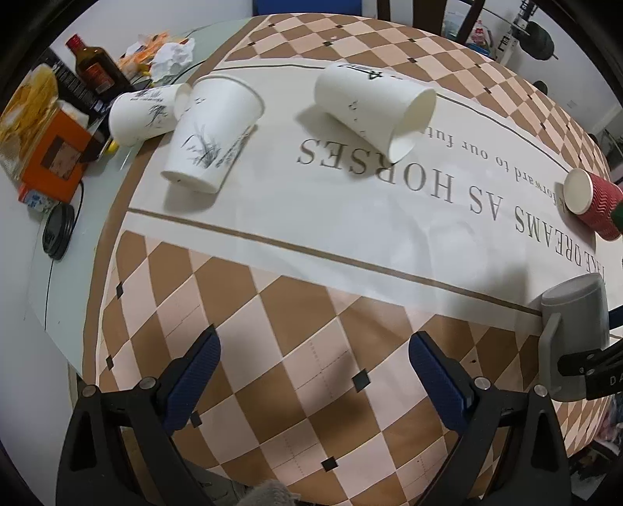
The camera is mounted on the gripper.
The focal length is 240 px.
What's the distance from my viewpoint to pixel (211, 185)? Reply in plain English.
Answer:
The depth at pixel (211, 185) is 16.3 cm.
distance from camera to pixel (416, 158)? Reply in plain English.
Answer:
Looking through the camera, pixel (416, 158) is about 18.6 cm away.
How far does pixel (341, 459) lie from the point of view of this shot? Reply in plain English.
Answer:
From the lens, pixel (341, 459) is about 14.4 cm away.
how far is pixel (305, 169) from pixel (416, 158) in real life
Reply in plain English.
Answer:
Pixel (416, 158) and pixel (305, 169) sit about 10.1 cm from each other.
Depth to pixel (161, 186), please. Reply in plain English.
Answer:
The distance between the lens and pixel (161, 186) is 19.8 cm.
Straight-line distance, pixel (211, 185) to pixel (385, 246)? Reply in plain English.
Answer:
The distance separating pixel (211, 185) and pixel (385, 246) is roughly 14.0 cm.
